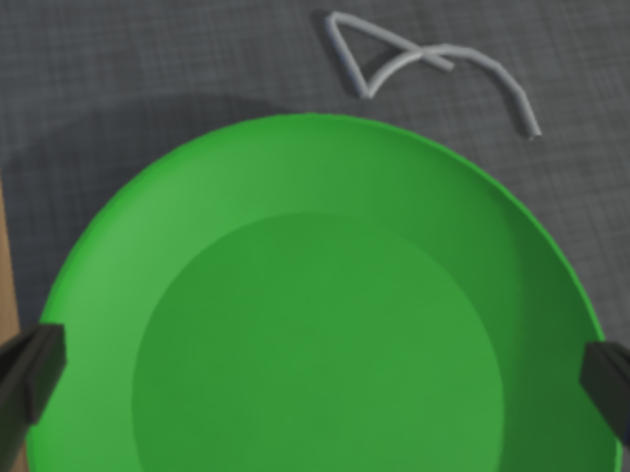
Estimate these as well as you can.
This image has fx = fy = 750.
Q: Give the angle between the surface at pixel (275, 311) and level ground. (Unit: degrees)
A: Roughly 0 deg
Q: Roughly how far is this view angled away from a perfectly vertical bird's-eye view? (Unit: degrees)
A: Roughly 20 deg
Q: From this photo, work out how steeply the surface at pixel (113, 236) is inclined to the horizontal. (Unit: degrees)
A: Roughly 39 deg
